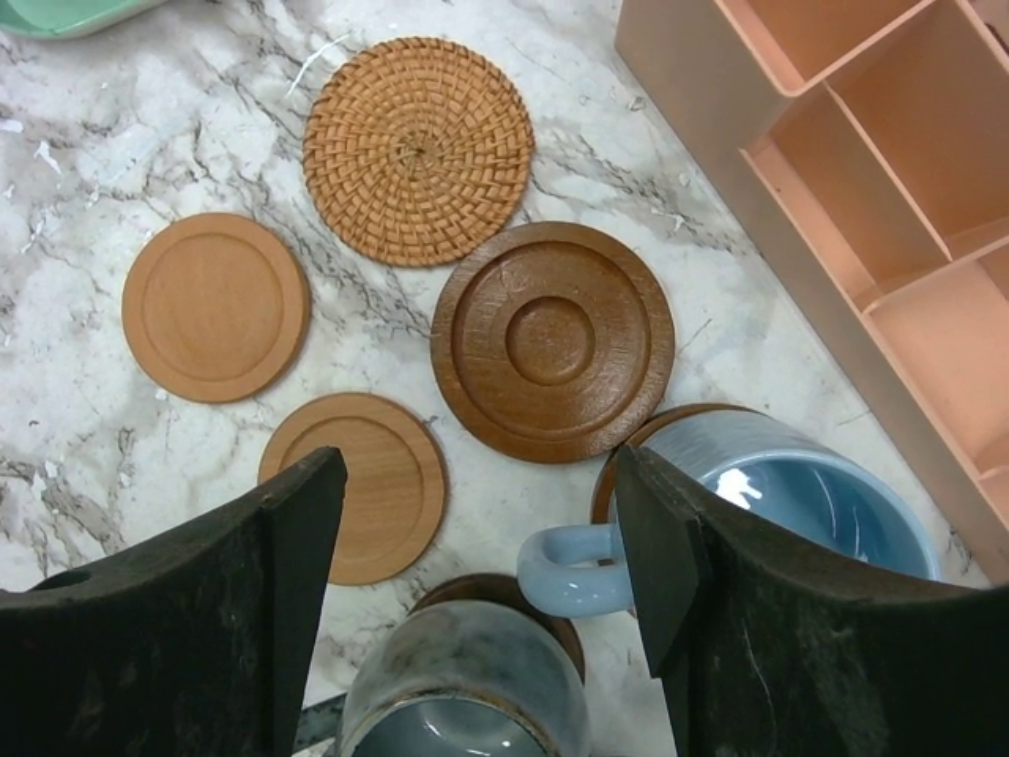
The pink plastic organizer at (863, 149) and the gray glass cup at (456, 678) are 236mm apart.
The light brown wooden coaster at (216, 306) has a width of 90mm.
